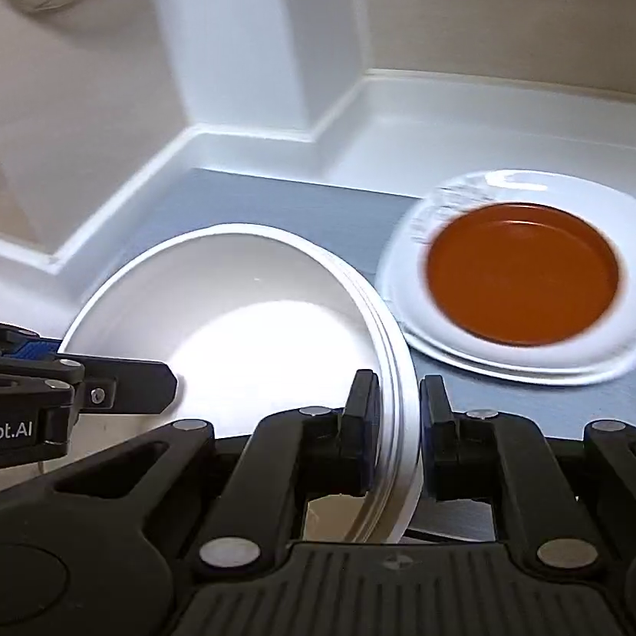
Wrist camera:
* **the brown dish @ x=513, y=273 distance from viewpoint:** 43 cm
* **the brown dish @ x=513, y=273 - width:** 14 cm
